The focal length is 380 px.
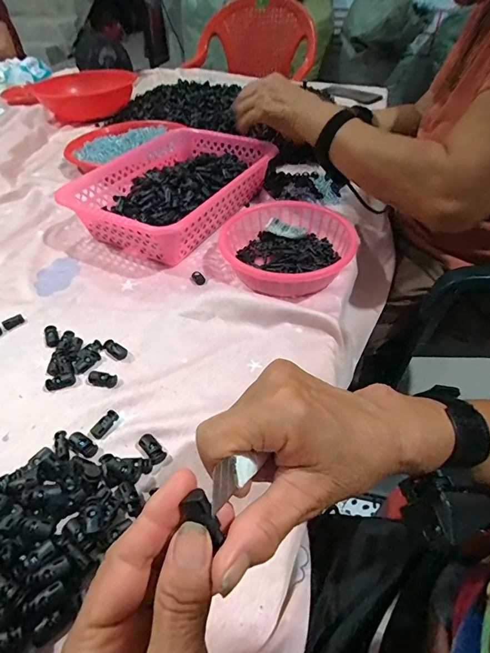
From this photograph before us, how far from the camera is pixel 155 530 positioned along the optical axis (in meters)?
0.168

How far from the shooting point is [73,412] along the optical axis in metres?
0.366

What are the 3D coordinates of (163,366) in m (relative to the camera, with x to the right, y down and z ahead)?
(-0.086, 0.043, 0.406)

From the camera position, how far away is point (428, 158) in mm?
440

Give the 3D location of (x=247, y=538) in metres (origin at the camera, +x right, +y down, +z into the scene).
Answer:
(0.001, 0.094, 0.170)

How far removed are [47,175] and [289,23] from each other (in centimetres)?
89.6

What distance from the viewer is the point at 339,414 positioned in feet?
0.691

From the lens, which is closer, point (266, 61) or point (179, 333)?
point (179, 333)

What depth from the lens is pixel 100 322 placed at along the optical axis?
1.458ft

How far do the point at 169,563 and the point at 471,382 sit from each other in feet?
2.330

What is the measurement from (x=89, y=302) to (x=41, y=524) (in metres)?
0.261

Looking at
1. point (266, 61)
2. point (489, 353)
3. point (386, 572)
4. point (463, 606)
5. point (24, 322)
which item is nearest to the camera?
point (463, 606)

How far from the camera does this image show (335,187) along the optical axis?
2.059ft

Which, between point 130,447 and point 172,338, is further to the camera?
point 172,338

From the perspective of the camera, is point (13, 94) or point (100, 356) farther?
point (13, 94)

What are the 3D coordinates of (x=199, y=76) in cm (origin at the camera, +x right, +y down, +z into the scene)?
(-12.9, -71.0, 108.7)

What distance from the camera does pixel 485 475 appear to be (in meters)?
0.270

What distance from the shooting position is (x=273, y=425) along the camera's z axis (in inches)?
7.35

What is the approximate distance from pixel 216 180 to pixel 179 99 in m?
0.403

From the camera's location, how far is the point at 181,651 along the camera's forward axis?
14.3 centimetres

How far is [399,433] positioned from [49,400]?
1.062 feet

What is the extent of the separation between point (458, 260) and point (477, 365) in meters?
0.230

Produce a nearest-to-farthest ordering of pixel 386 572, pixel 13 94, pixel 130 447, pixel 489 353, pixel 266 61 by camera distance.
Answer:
pixel 386 572 < pixel 130 447 < pixel 489 353 < pixel 13 94 < pixel 266 61
